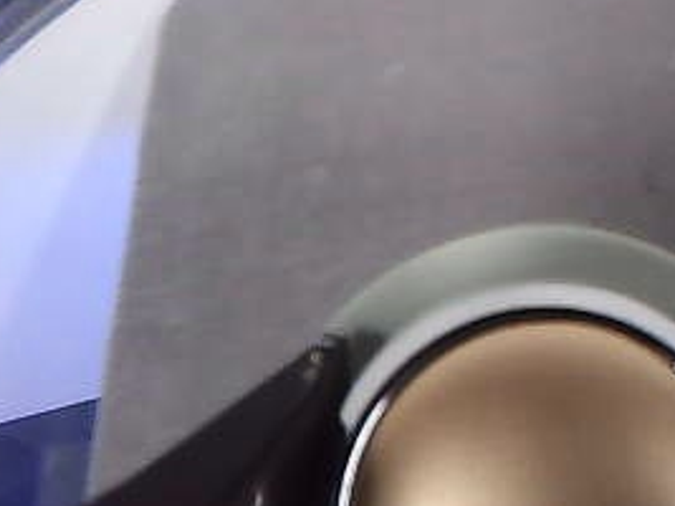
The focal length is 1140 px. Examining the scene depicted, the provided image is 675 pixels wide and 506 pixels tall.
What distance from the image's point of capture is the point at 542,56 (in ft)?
2.362

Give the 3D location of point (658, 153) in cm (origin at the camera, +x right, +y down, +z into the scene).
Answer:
(18.5, -5.7, 64.8)

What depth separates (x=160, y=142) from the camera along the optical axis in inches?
32.39

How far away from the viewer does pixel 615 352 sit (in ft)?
0.338

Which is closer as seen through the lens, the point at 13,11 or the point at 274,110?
the point at 13,11

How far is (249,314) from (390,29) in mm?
223

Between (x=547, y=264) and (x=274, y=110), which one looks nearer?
(x=547, y=264)

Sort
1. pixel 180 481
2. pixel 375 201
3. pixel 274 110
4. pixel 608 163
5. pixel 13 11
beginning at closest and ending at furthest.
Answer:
pixel 180 481 → pixel 13 11 → pixel 608 163 → pixel 375 201 → pixel 274 110

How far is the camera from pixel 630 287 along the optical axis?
11.0 cm

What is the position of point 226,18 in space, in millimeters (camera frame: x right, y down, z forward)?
(-83, -174, 871)

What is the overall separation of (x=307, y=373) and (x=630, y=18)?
0.630 meters

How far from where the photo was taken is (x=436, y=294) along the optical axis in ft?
0.378

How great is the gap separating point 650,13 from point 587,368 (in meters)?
0.640

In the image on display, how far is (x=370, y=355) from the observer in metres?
0.118

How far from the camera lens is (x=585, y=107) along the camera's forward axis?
0.687 m

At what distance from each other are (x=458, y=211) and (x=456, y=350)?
23.31 inches

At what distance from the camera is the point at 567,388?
10.3 centimetres
